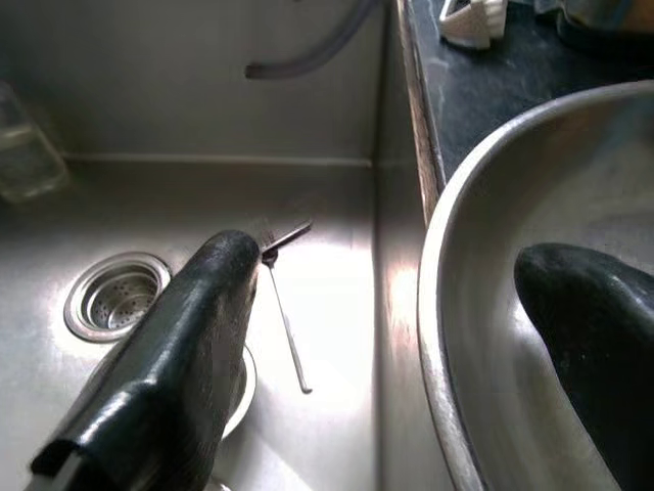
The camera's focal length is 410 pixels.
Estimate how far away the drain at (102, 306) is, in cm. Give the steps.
Physical size: about 10.0 cm
Opposite edges: (79, 336), (145, 254)
Size in the image = sqrt((145 - 79)^2 + (336 - 254)^2) = 105 px
Depth = focal length * physical size / size in the image = 410 * 10.0 / 105 = 39.0 cm
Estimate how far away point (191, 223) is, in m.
0.47
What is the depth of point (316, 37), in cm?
39.7
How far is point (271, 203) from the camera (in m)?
0.48
